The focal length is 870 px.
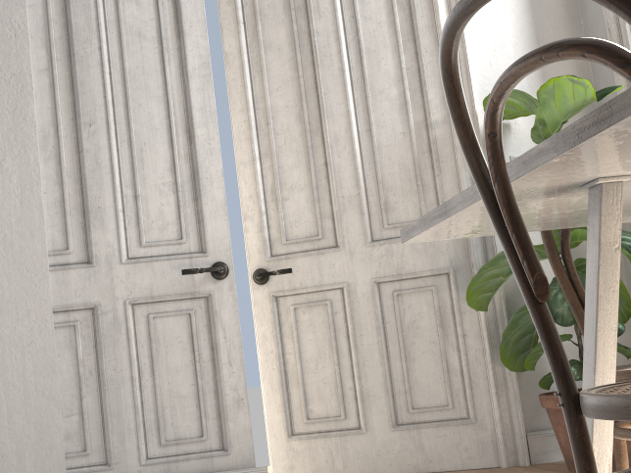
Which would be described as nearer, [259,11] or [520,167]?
[520,167]

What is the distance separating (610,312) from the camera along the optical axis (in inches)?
55.1

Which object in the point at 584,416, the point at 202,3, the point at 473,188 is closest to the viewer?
the point at 584,416

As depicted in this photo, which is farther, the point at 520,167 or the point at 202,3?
the point at 202,3

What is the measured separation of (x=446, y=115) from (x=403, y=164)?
0.30m

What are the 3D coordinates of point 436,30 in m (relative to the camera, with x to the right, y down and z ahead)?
(0.56, -0.96, 4.15)

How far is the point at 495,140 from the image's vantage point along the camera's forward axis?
1.13 metres

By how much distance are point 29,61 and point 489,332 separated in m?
2.35

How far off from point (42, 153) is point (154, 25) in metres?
0.77

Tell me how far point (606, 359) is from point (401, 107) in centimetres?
286

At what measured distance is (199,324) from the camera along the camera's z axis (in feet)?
12.2

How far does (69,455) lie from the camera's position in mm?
3511

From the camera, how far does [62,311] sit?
3.61m

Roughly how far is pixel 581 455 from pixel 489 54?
10.9 ft

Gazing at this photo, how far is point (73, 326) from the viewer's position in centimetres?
362

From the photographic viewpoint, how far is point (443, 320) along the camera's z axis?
4.00 meters

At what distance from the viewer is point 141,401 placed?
3617 millimetres

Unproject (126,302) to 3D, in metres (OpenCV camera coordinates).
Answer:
(-0.80, 0.28, 3.65)

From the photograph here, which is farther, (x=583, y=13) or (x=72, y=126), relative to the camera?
(x=583, y=13)

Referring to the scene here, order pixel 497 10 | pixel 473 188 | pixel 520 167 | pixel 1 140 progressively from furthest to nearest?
pixel 497 10, pixel 1 140, pixel 473 188, pixel 520 167

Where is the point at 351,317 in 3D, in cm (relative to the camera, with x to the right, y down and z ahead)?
(16, 38, 405)

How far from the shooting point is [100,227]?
12.1 feet

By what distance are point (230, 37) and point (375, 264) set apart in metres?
1.36
